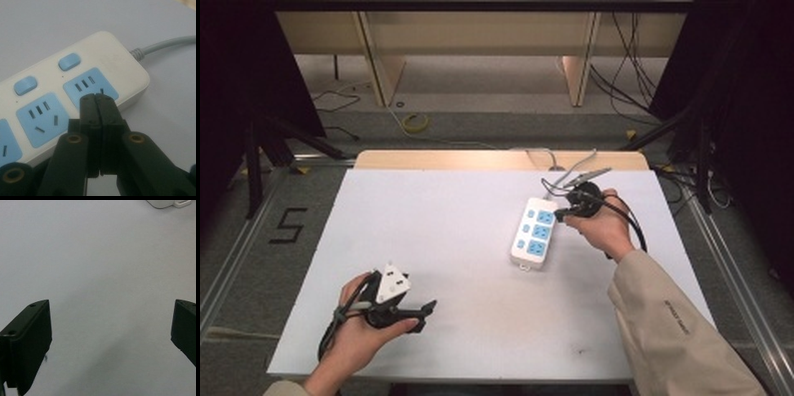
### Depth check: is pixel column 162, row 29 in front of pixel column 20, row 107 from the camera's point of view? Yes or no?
no

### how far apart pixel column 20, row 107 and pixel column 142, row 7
192 mm

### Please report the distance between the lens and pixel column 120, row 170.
76 mm

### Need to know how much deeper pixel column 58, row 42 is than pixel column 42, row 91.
58 mm

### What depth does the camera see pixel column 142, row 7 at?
235 mm

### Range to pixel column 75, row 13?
223 mm

